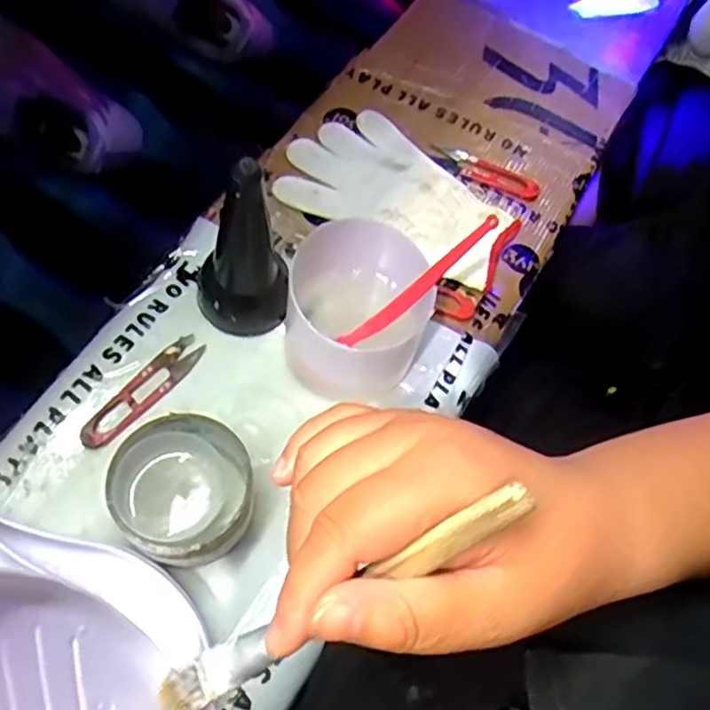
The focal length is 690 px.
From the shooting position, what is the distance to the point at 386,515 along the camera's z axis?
0.207 m

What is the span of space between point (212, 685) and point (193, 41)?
0.630 meters

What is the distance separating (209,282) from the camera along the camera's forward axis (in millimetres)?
491

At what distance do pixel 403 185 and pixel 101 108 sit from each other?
0.282 metres

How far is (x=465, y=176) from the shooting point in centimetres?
60.9

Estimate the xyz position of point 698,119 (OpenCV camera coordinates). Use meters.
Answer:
(0.412, -0.283, 0.824)

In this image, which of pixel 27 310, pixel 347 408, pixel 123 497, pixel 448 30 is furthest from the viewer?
pixel 448 30

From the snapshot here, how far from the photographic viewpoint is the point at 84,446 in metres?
0.452

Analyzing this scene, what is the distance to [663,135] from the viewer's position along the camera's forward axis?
0.903 metres

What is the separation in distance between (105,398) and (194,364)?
0.065 metres

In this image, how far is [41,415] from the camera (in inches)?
17.97

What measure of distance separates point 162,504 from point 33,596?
204 mm

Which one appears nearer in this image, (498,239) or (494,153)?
(498,239)

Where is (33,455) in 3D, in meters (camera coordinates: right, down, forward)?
(-0.209, 0.066, 0.447)

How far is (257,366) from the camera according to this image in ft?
1.632

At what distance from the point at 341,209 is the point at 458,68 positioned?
22.8cm

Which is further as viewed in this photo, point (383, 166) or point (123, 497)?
point (383, 166)

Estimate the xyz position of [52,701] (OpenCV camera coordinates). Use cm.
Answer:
(-9.5, 10.9, 21.5)

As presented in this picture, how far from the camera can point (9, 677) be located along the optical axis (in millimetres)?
200

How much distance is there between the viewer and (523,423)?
2.188ft

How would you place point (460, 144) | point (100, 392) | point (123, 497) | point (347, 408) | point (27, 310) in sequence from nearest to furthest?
point (347, 408) → point (123, 497) → point (100, 392) → point (27, 310) → point (460, 144)

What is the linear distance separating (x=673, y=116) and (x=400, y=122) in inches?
18.16

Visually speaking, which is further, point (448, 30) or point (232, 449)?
point (448, 30)
